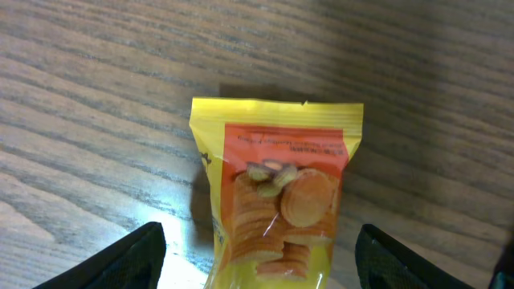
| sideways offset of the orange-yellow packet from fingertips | Right: 0.7cm. |
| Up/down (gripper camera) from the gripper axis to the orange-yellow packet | Up. |
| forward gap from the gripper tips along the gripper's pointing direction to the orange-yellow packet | 1.2cm. |
